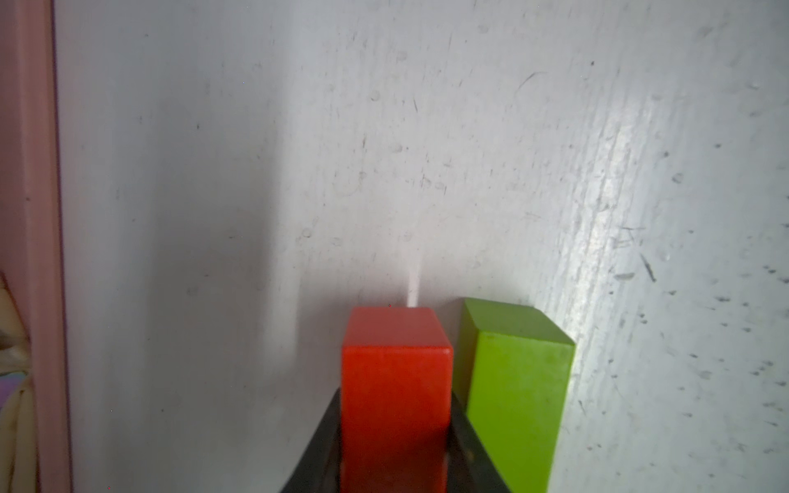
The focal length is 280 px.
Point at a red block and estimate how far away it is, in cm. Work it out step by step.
Position in the image: (395, 391)
Edges: (340, 399), (450, 401)
Size in pixels = √((450 − 340)² + (401 − 399)²) = 110 px
Real size ≈ 3.0 cm
Depth = focal length × real size ÷ size in pixels = 280 × 3.0 ÷ 110 = 7.6 cm
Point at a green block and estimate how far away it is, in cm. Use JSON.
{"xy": [513, 355], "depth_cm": 8.5}
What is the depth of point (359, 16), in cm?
10.6
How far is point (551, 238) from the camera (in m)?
0.11
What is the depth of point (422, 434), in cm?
7.6
